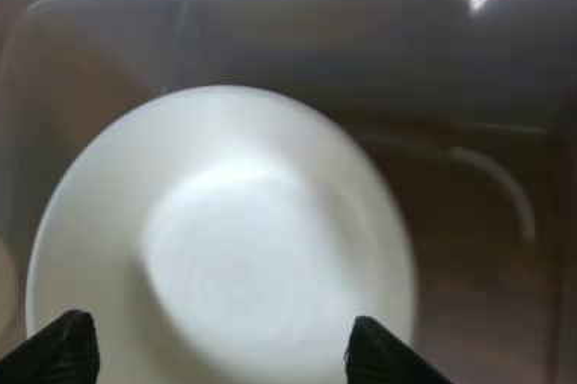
Give the straight-line distance between the container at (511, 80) and the tool tip. Use a full sentence.
=> The gap from the gripper tips to the container is around 14.7cm.
